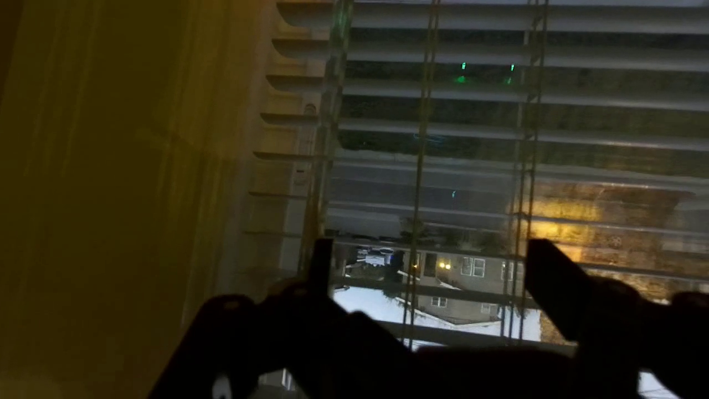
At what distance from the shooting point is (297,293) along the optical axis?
0.379 ft

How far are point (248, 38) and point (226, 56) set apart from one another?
0.016 meters

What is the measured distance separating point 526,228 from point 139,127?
0.605 ft

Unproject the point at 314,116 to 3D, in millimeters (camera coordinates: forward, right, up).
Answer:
(217, -23, 46)

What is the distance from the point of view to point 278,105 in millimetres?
213

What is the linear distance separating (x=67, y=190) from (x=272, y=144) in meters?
0.093

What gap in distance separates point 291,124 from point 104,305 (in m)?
0.121

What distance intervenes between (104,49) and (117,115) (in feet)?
0.104

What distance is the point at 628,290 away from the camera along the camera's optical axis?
4.64 inches

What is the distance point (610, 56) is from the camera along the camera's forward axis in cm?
20.9

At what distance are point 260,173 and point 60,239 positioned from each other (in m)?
0.091

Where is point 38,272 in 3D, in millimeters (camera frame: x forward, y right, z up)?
(177, -138, -31)

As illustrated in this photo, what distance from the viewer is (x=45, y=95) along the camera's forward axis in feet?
0.599

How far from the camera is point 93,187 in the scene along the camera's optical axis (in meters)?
0.181

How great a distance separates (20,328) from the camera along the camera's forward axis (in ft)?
0.573

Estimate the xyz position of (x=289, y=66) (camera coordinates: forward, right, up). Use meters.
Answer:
(0.214, -0.035, 0.071)

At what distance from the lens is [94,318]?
17.8 cm

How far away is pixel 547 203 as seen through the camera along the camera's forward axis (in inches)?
7.58
